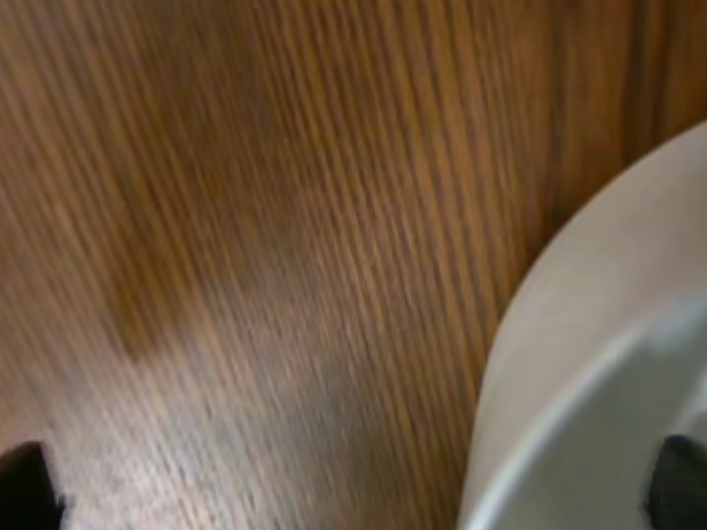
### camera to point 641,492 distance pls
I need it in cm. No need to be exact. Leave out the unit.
11

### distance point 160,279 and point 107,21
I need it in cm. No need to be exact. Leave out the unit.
4

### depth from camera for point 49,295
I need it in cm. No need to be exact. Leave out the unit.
11

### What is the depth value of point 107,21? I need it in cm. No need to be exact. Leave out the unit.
9

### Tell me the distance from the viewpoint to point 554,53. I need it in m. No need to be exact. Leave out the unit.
0.09

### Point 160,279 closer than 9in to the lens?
yes

